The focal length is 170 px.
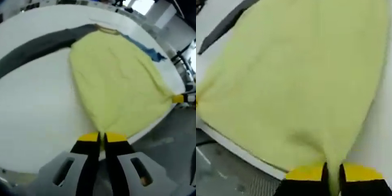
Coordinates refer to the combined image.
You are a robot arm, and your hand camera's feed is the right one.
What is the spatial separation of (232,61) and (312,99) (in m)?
0.216

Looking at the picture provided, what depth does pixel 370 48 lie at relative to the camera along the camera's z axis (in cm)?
14.2

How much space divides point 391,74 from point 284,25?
0.177 metres

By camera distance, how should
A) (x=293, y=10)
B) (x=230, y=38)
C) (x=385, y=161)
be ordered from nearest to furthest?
1. (x=385, y=161)
2. (x=293, y=10)
3. (x=230, y=38)

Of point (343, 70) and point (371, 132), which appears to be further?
point (343, 70)

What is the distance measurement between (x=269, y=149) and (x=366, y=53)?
14.1cm

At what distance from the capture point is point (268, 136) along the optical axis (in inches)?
7.39

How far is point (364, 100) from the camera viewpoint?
133 mm

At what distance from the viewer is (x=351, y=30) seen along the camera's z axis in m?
0.160

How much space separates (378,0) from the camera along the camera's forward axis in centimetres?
15.5

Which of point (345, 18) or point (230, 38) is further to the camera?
point (230, 38)

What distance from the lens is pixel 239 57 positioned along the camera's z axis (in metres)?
0.299

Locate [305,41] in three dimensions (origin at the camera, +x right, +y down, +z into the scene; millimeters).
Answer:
(12, -68, 197)

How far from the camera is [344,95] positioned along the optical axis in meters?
0.142

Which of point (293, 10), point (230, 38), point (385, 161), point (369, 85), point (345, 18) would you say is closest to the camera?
point (385, 161)

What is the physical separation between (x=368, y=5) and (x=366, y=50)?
6.5cm

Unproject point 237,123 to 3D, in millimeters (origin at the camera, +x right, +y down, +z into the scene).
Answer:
(-82, 37, 234)

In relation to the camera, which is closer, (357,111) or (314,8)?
(357,111)

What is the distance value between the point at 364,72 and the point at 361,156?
0.074 metres

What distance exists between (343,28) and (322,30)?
2.7cm

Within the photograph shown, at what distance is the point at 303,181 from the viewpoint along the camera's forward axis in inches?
3.57

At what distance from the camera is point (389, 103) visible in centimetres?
12.4

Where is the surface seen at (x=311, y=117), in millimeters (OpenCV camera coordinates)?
(15, 18, 154)
